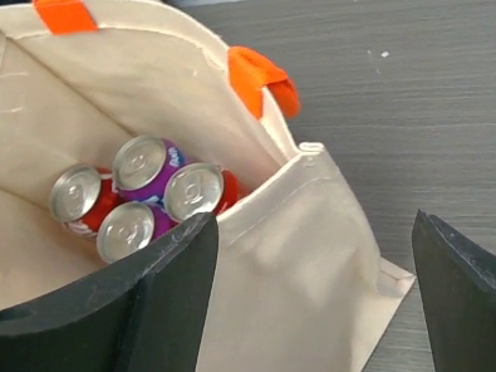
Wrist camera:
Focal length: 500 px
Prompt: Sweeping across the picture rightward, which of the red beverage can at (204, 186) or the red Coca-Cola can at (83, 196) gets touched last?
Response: the red beverage can

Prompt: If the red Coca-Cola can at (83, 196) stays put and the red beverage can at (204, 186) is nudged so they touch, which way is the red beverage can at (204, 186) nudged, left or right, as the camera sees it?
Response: left

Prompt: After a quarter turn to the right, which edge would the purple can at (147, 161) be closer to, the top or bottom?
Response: top

